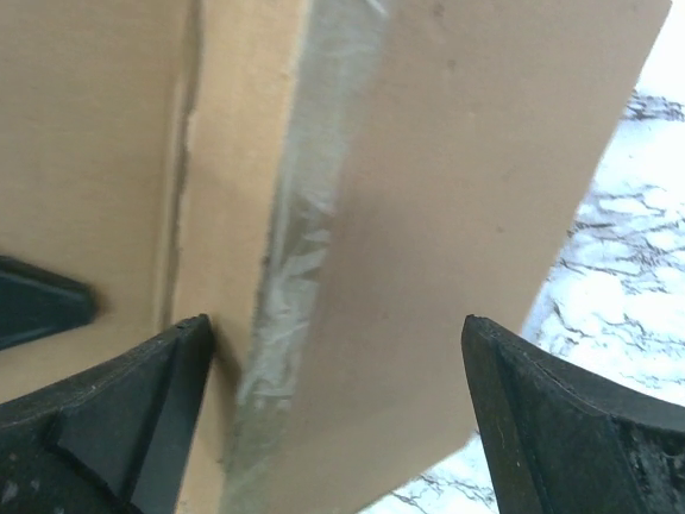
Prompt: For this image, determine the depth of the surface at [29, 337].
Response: 0.151 m

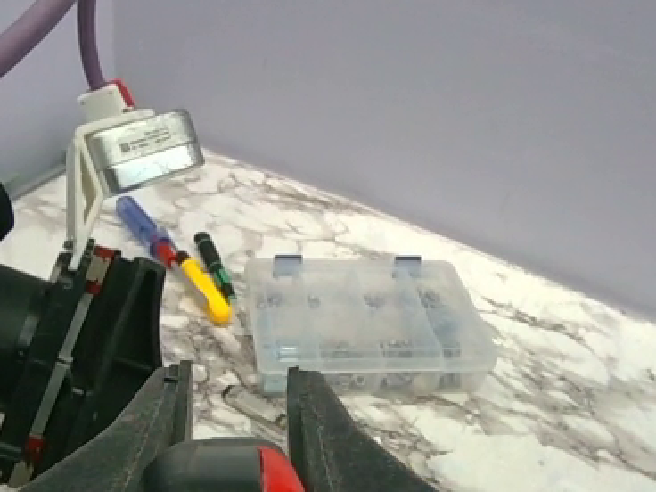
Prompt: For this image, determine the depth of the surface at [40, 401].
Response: 0.239 m

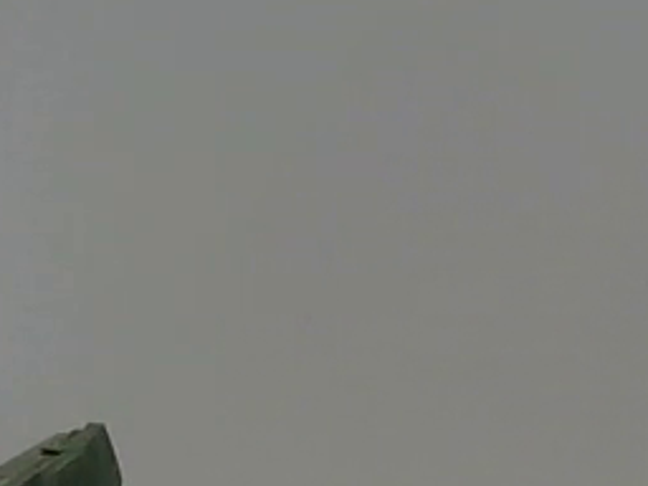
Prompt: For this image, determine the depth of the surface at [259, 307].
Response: 0.858 m

